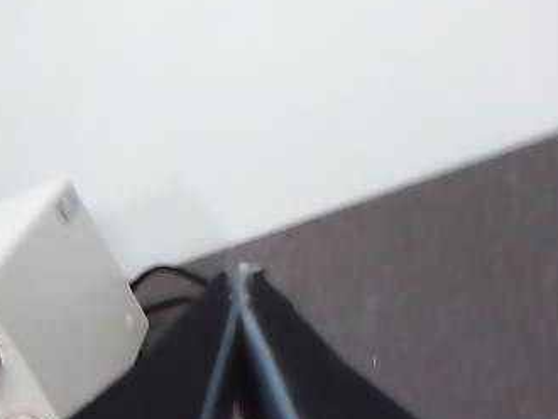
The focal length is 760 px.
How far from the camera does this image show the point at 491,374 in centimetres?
55.8

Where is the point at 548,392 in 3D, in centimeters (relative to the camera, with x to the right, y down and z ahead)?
(17.6, 11.9, 52.2)

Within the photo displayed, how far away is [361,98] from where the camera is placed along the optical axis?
840 mm

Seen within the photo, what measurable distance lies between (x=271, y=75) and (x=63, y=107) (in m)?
0.247

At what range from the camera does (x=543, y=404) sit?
0.515m

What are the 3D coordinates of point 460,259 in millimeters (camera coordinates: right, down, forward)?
(163, 44, 703)

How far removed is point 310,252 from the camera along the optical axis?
838mm

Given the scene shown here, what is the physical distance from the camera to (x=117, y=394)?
0.090 meters

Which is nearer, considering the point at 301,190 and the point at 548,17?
the point at 548,17

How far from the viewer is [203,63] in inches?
32.86

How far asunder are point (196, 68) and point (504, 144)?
1.152 feet

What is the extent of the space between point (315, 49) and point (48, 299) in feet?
1.286

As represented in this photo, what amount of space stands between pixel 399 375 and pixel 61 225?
31.1 cm

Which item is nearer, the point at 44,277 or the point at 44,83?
the point at 44,277

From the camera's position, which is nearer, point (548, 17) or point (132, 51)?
point (548, 17)

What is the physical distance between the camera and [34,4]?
81.7cm

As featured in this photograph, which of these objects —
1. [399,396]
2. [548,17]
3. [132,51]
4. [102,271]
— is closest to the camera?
[399,396]

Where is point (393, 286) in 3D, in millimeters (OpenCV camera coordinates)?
(104, 69, 709)

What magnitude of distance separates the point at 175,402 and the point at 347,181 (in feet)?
2.647

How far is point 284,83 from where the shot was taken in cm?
83.8

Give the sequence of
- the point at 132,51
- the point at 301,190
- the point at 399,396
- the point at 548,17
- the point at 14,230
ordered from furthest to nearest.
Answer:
the point at 301,190, the point at 132,51, the point at 548,17, the point at 14,230, the point at 399,396

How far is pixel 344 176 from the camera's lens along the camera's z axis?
885 mm

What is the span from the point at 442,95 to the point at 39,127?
464mm
